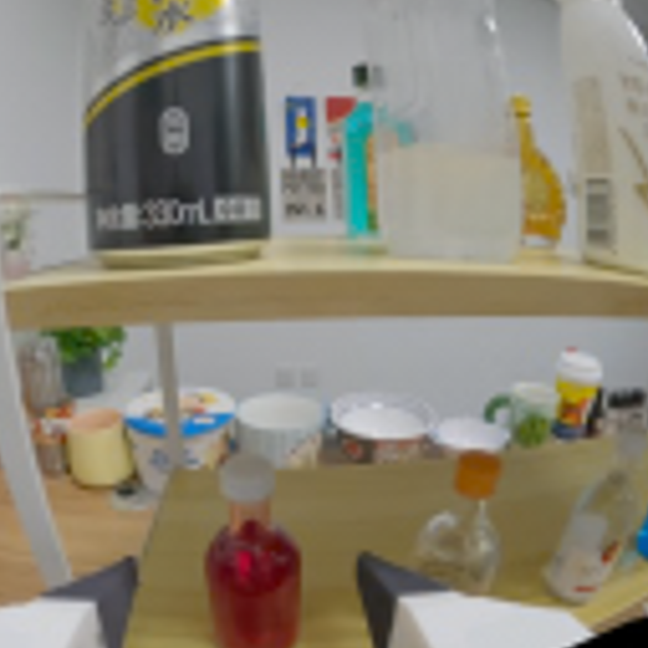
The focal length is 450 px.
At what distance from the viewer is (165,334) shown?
0.942 feet

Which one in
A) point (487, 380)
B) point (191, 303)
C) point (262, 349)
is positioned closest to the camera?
point (191, 303)

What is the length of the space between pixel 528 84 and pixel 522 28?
377 millimetres

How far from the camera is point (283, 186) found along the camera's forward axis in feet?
6.082

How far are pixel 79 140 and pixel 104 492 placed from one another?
5.929ft

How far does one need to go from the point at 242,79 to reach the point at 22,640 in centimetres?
14.7

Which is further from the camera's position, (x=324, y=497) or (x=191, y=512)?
(x=324, y=497)

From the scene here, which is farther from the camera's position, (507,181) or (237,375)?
(237,375)

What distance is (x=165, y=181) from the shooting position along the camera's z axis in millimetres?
99

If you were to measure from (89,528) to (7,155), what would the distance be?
4.297 feet

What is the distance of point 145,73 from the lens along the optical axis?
92mm

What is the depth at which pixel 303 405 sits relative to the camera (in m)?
0.605

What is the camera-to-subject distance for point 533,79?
189.2cm

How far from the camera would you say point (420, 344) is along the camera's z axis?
2094mm

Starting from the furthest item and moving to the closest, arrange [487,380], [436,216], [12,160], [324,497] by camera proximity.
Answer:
[487,380] > [12,160] > [324,497] > [436,216]

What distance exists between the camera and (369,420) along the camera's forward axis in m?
0.625

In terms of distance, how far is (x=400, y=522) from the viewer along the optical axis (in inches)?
10.28

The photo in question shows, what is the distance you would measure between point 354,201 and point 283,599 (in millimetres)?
194

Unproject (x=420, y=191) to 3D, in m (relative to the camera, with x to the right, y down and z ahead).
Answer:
(0.028, -0.037, 0.120)

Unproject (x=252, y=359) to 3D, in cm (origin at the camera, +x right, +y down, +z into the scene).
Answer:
(-32.0, 16.2, 200.0)

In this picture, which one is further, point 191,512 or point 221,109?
point 191,512

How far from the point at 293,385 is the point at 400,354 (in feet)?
1.722

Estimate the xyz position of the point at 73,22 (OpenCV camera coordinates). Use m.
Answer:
(-1.070, -1.469, 1.487)
